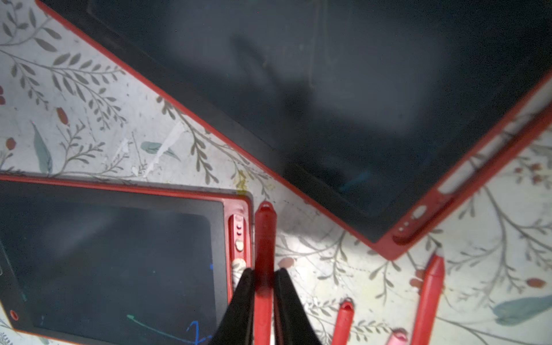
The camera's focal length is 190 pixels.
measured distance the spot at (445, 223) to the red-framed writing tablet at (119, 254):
0.197 m
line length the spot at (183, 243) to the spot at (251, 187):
0.057 m
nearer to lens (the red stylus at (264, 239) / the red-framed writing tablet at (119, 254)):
The red stylus
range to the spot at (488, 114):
0.081 m
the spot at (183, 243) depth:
0.121 m
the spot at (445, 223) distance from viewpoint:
0.098 m
